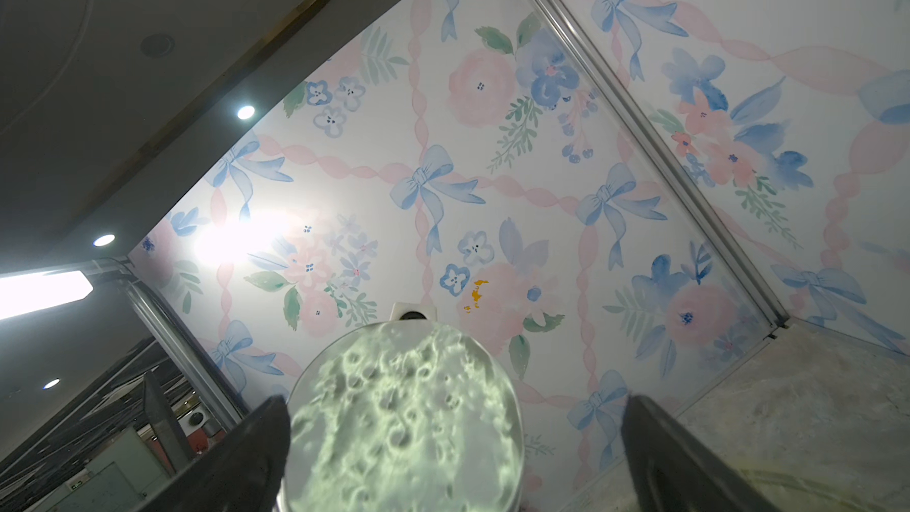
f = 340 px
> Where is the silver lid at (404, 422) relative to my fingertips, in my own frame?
Left: 0.019 meters, then down: 0.013 meters, then forward: 0.007 meters
